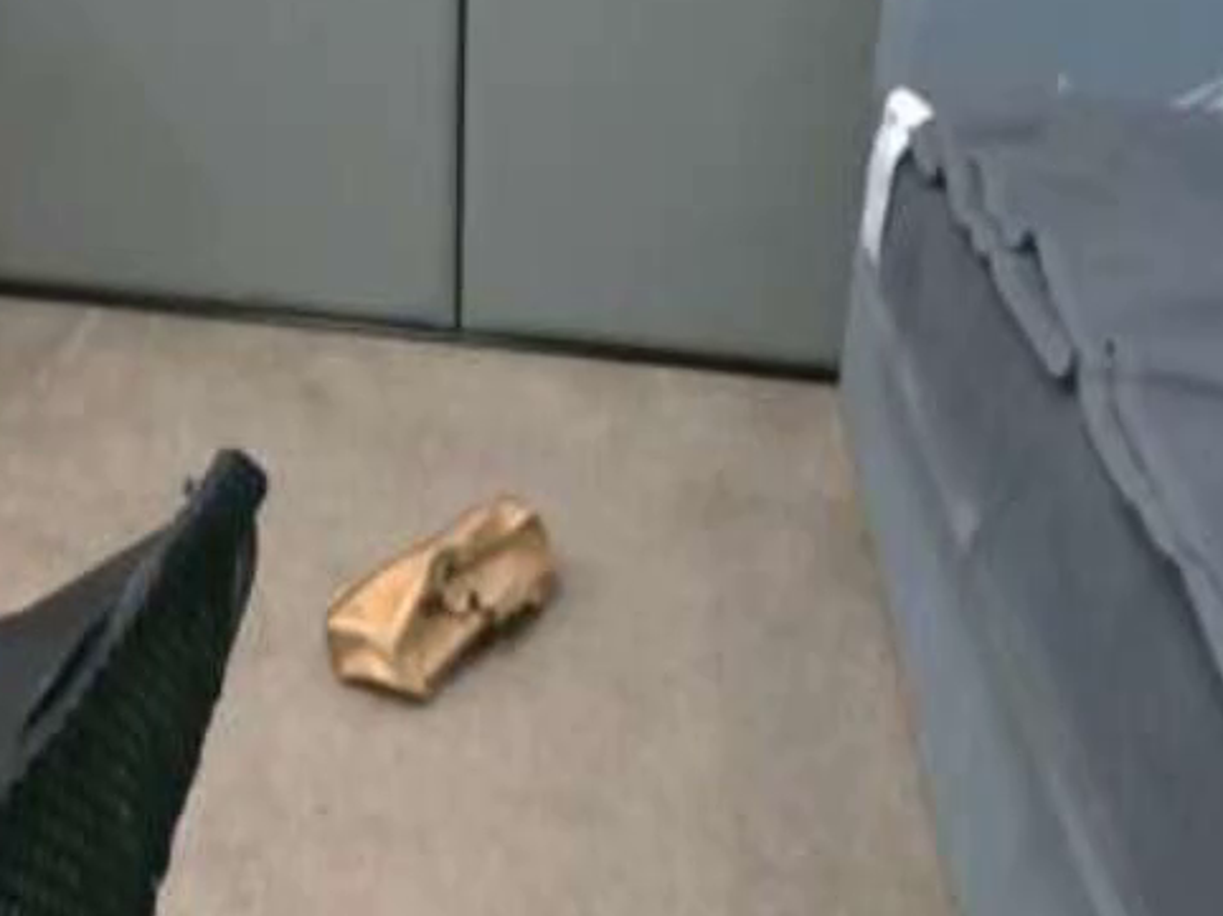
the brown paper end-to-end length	7.0 inches.
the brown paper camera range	34.3 inches.
